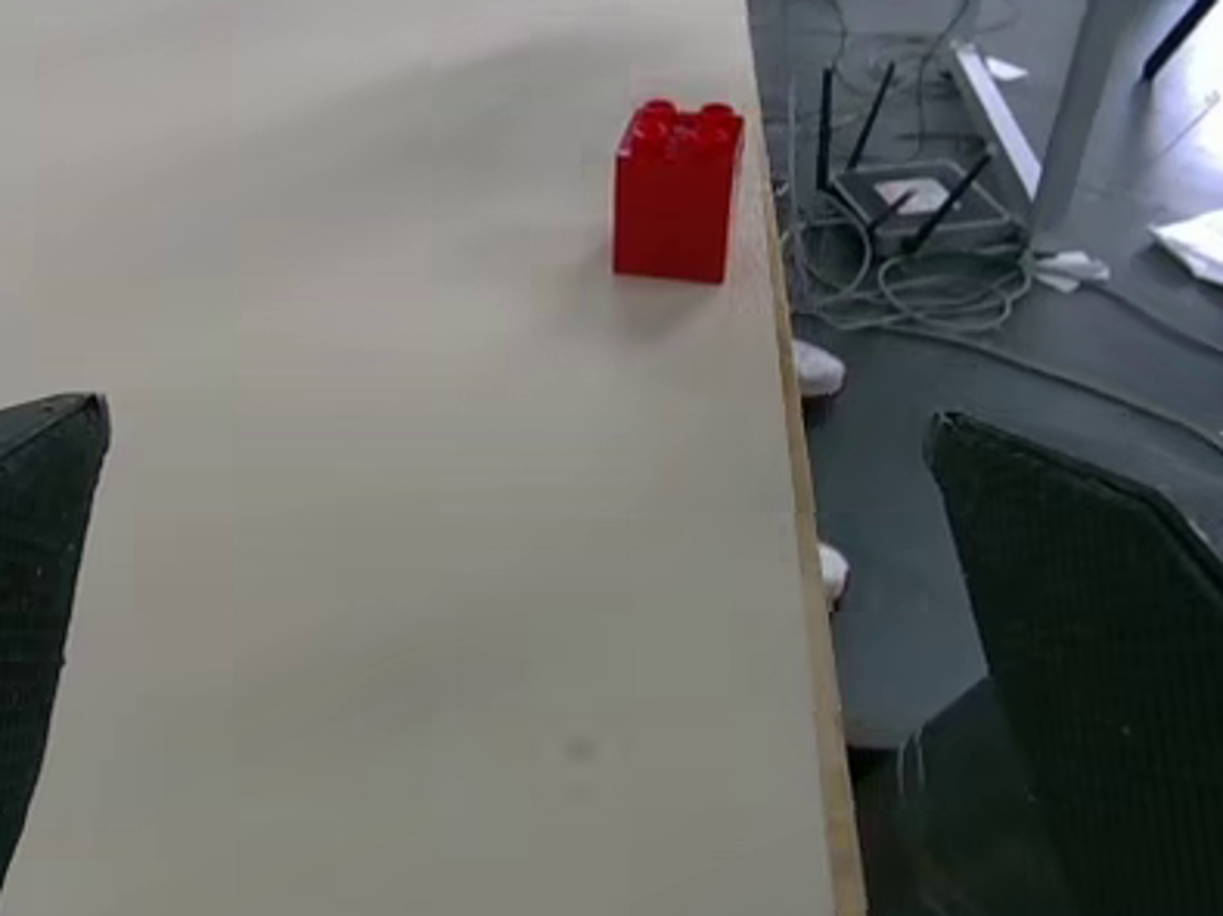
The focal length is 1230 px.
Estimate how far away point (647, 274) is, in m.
0.35
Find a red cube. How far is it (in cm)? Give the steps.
Position in the image: (675, 153)
Edge pixels: (665, 278), (683, 111)
Size in the image = sqrt((683 - 665)^2 + (278 - 111)^2) = 168 px
True size ≈ 4.8 cm
Depth = focal length * true size / size in the image = 1230 * 4.8 / 168 = 35.1 cm
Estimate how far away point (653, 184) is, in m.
0.34
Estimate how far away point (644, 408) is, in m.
0.30
